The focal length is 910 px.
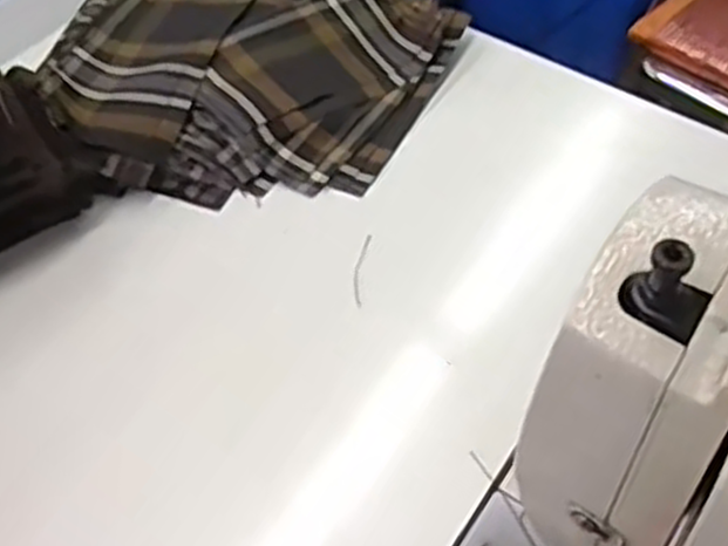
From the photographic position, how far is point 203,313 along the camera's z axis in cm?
50.7

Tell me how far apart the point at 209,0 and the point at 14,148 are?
7.78 inches

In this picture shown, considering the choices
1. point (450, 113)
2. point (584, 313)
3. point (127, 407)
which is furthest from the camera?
point (450, 113)

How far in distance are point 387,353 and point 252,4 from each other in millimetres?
267

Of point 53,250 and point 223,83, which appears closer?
point 53,250

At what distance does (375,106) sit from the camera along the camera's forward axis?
593mm

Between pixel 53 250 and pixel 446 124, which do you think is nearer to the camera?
pixel 53 250

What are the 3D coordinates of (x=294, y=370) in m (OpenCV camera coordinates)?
(-0.038, 0.053, 0.511)

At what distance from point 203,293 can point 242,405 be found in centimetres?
6.5

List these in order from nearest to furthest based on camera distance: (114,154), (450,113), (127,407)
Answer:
(127,407) < (114,154) < (450,113)

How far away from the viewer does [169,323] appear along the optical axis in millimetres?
501

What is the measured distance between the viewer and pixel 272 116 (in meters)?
0.565

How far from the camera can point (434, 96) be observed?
0.605 metres

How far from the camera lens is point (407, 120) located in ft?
1.940

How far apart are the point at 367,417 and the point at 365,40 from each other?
0.263m

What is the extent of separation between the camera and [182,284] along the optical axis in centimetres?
51.1

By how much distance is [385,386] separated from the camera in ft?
1.715

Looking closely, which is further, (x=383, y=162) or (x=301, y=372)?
(x=383, y=162)

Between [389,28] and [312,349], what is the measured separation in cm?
25.3

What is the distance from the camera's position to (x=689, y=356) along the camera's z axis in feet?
0.705

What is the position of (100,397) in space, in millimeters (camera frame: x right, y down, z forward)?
(-135, 63, 484)

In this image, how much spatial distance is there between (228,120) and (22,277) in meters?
0.148

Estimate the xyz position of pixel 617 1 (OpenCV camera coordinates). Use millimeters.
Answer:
(334, -358, 1166)
